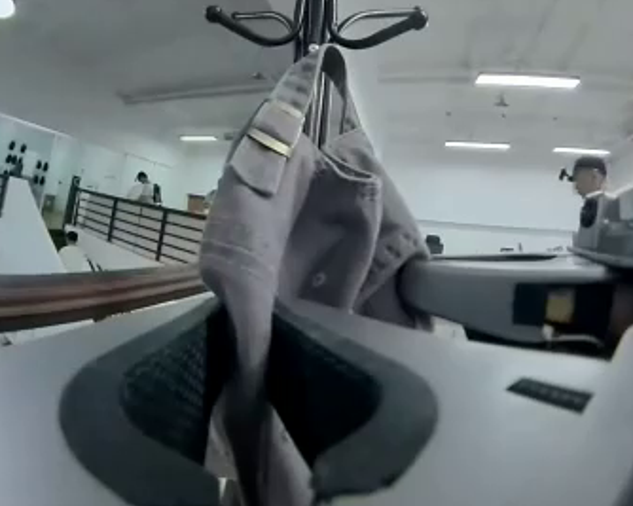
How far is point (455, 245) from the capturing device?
6.137 m

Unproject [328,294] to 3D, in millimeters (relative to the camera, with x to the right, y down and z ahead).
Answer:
(6, 20, 145)

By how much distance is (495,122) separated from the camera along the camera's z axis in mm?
4794

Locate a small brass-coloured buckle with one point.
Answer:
[273, 135]

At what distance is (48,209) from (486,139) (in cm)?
908.3

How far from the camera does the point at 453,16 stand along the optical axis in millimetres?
2413

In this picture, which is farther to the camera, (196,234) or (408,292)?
(196,234)

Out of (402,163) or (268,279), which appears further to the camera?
(402,163)

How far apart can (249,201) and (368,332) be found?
6.1cm

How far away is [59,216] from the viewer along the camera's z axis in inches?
177.71

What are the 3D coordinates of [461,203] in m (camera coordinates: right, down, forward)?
(3.052, -0.883, 5.978)

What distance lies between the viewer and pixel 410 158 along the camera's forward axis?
240.58 inches

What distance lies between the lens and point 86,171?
4.605 m

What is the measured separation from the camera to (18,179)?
10.735 feet

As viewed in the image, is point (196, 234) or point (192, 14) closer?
point (192, 14)

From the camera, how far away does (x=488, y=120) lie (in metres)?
4.778

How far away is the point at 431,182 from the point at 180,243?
16.660ft

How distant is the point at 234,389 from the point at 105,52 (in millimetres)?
5345
